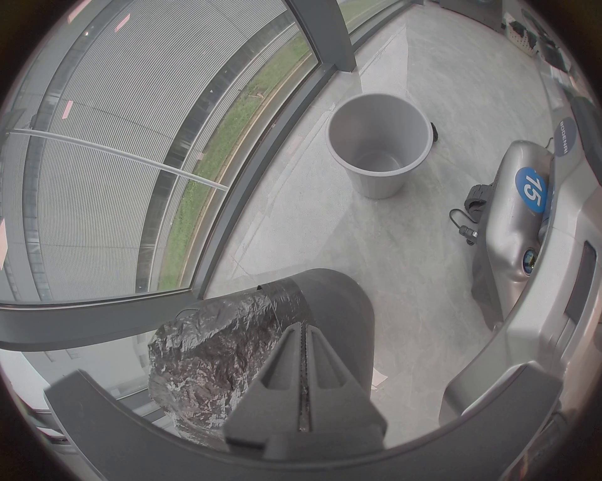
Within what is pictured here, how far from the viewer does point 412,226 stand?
1.448 ft

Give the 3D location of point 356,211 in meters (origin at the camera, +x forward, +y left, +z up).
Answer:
(0.516, -0.182, 0.099)

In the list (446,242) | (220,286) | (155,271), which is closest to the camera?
(446,242)

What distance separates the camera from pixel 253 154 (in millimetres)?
646

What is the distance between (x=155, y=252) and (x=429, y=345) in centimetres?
108.8

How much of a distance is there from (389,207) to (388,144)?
0.20m

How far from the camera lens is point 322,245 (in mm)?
559

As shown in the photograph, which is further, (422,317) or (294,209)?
(294,209)

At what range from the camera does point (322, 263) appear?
55.7cm

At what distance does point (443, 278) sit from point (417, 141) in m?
0.40

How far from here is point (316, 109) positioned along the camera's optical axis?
58.5 cm

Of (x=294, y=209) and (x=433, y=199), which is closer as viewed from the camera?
(x=433, y=199)

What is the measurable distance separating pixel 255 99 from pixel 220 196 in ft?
1.42

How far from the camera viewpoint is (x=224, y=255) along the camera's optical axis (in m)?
0.75

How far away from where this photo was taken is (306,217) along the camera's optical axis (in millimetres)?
588

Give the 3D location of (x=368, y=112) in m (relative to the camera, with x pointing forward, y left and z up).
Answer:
(0.324, -0.171, 0.325)

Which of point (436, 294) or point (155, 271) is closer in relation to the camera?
point (436, 294)

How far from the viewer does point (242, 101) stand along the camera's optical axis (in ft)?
1.55

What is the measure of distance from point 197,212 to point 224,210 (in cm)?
12.3

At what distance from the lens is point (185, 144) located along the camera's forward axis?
0.43 metres

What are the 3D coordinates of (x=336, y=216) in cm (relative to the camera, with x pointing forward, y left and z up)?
(54.2, -12.2, 8.4)

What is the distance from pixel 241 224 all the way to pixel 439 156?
822 millimetres

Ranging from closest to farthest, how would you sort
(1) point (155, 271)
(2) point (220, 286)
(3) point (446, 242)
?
(3) point (446, 242) < (1) point (155, 271) < (2) point (220, 286)
